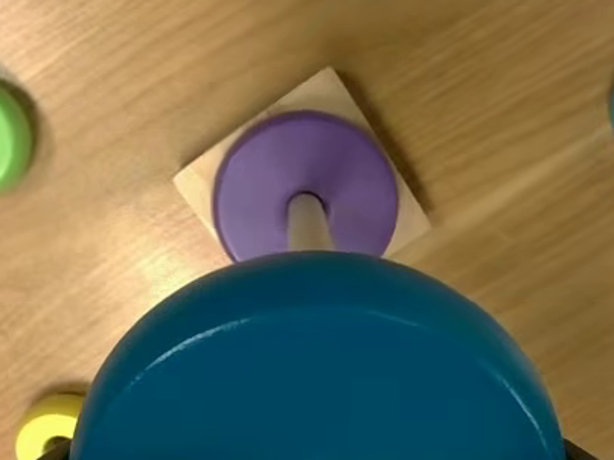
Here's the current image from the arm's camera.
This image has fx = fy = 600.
I'd like to know the distance between the spot at x=73, y=279 and the peg at x=308, y=224. (Unit: centimeters)
=> Estimated: 14.8 cm.
How far is the peg at x=308, y=224 from where the picture was taken? (Unit: centimeters)
=> Close to 19.8 cm.
For the log: distance between the spot at x=192, y=130 and the spot at x=515, y=153? (Unit: centimeters)
=> Just about 15.0 cm.
Do you think the spot at x=307, y=335 or the spot at x=192, y=130 is closer to the camera?
=> Pretty sure it's the spot at x=307, y=335.
Quick one: depth of the spot at x=555, y=233? (Unit: centimeters)
=> Somewhere near 29.2 cm.
If you measured straight from the spot at x=518, y=431 to the spot at x=457, y=442 with a ruler, what would you get? (Unit: centimeters)
=> Around 0.7 cm, point to point.
Which is closest to the camera between the spot at x=457, y=442 and the spot at x=515, y=153?
=> The spot at x=457, y=442, I think.
Looking at this photo, what's the depth of the spot at x=73, y=279? (Unit: centimeters)
=> Somewhere near 28.9 cm.
